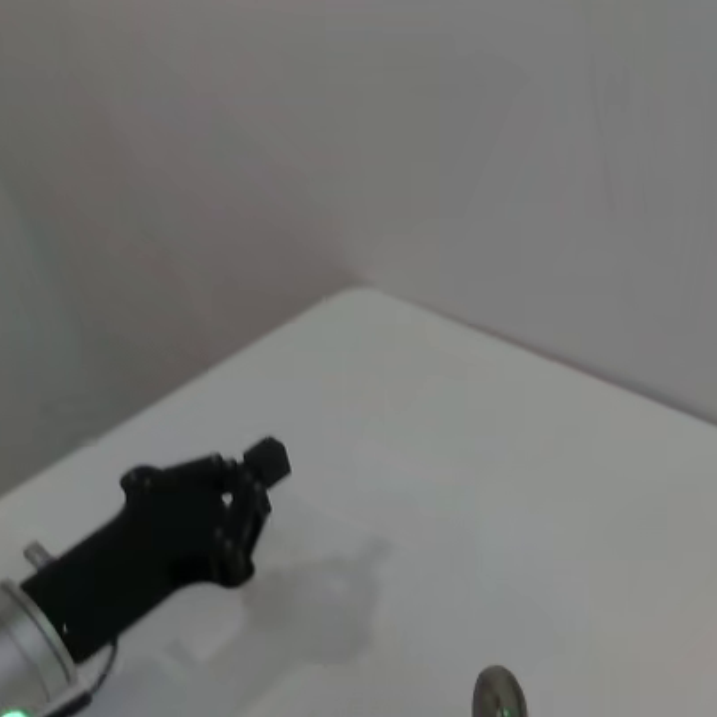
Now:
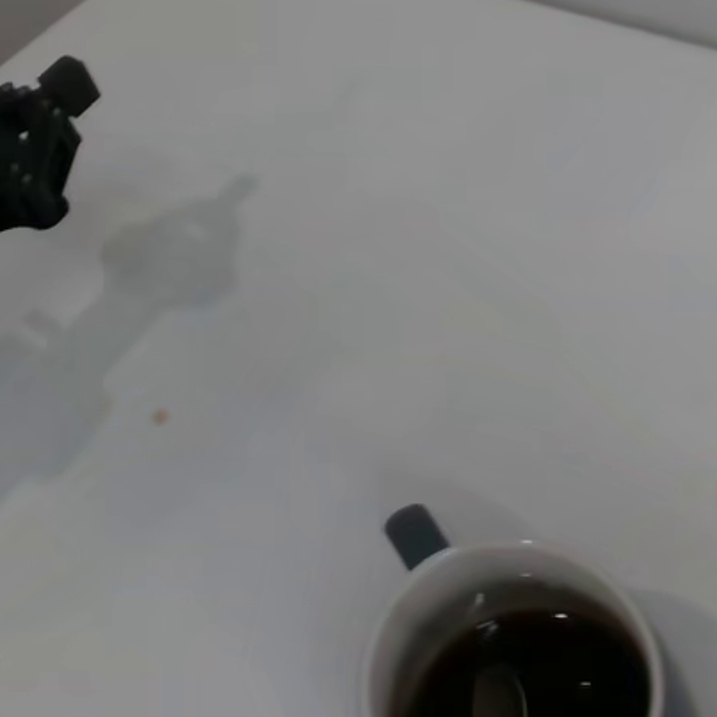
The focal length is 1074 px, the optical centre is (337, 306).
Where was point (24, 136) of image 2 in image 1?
[226, 500]
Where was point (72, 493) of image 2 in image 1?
out of view
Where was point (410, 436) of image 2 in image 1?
out of view
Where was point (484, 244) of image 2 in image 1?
[608, 648]
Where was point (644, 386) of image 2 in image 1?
out of view
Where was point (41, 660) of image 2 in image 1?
out of view
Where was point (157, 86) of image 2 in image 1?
[308, 440]
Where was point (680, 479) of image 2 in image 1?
out of view
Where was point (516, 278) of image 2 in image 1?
[639, 689]
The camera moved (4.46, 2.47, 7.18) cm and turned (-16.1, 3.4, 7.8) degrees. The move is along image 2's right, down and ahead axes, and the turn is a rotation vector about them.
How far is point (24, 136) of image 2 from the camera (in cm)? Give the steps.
In image 1: (226, 500)
Lens distortion: small
With the camera's turn undone = (226, 500) rotated by (16.1, -3.4, -7.8) degrees = (169, 214)
Shift in x = 169 - 24 = 145 px
Pixels from centre = 169 - 337 = -168 px
Depth = (focal length * move right - pixels from centre * move ahead) / shift = (1074 * 4.46 - (-168) * 7.18) / 145 = (4790.04 - (-1206.24)) / 145 = 5996.28 / 145 = 41.4 cm
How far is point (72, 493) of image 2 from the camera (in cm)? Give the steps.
In image 1: out of view, so can't triangulate
Estimated depth ≈ 47.4 cm
